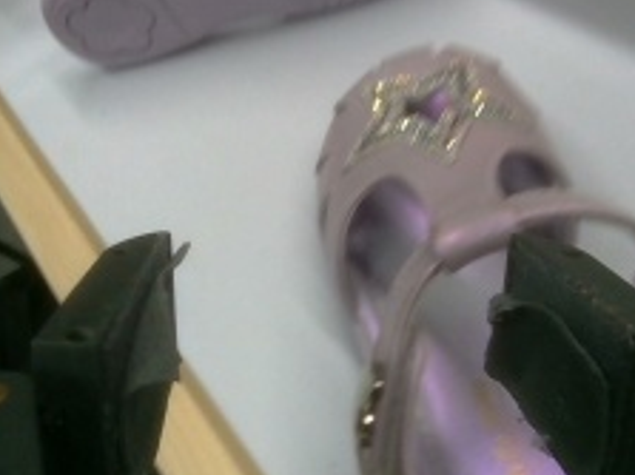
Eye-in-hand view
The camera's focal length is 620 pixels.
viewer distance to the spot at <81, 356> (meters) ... 0.065
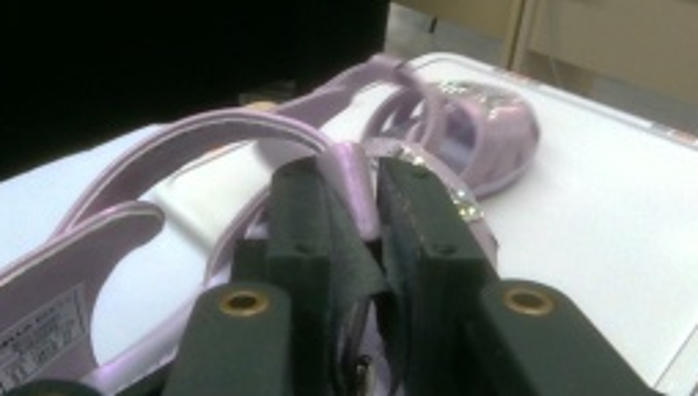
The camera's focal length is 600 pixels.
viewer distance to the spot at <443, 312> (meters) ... 0.079
